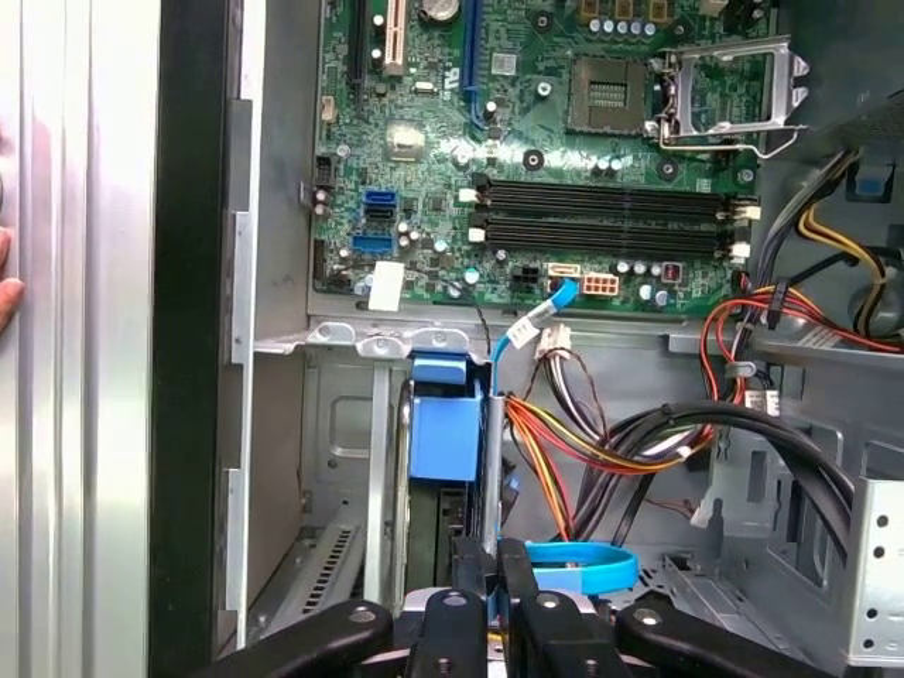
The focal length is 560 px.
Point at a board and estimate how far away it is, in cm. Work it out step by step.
Location: (415, 140)
Opposite edges: (318, 144), (754, 160)
Size in the image = √((754 − 318)² + (160 − 144)²) = 436 px
True size ≈ 24.2 cm
Depth = focal length × true size ÷ size in the image = 560 × 24.2 ÷ 436 = 31.1 cm
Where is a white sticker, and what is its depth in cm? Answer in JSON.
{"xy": [387, 271], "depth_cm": 25.7}
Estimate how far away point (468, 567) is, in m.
0.137
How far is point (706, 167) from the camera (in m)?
0.308
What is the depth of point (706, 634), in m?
0.099
